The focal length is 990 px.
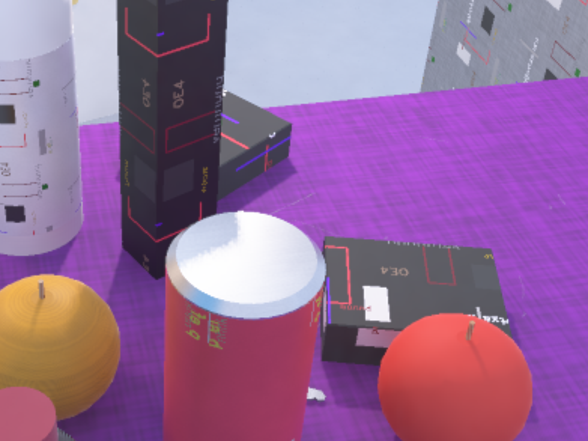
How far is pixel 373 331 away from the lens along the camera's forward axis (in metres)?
0.517

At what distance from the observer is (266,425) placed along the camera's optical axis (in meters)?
0.426

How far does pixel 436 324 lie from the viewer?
47.1 cm

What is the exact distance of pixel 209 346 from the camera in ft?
1.298

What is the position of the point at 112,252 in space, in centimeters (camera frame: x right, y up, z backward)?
(-10.9, -1.9, -58.5)

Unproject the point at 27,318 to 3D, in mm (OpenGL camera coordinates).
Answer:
(-122, -45, -445)

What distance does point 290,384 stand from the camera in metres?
0.419

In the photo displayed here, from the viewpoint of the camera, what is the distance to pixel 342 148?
69.4 centimetres

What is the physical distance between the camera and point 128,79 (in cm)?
50.9

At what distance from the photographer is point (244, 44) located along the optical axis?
2722 millimetres

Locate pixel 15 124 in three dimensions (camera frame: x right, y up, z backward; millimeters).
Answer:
(-149, 52, -519)

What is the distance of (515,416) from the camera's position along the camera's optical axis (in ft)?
1.495
